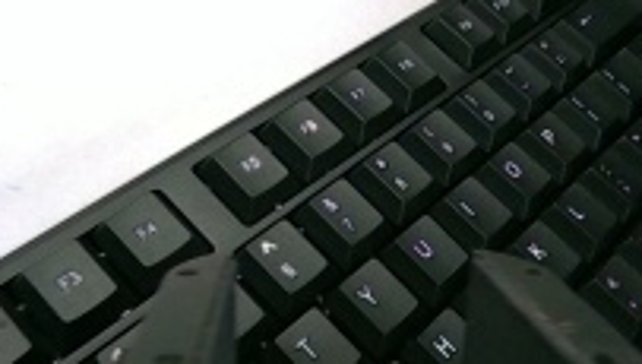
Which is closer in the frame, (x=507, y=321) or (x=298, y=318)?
(x=507, y=321)

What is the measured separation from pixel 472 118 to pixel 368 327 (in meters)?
0.07

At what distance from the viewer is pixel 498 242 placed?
0.539 feet

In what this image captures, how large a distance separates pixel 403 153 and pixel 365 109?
15mm

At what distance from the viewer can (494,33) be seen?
208 mm

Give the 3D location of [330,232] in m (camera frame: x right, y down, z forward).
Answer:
(0.002, 0.011, 0.151)

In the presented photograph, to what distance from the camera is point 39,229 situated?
157 millimetres

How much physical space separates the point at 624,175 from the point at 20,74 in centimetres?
16.2

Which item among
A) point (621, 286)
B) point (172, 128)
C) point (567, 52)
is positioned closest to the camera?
point (621, 286)

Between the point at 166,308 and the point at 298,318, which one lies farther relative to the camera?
the point at 298,318

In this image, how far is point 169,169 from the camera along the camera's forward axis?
5.99 inches

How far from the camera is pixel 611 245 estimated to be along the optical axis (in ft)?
0.58

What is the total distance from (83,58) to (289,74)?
0.191ft

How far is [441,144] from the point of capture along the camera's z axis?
174 millimetres

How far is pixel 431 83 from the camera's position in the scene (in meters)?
0.19

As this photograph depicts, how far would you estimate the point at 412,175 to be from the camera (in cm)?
16.5

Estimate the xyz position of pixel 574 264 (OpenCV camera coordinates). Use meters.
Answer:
(0.060, 0.020, 0.163)
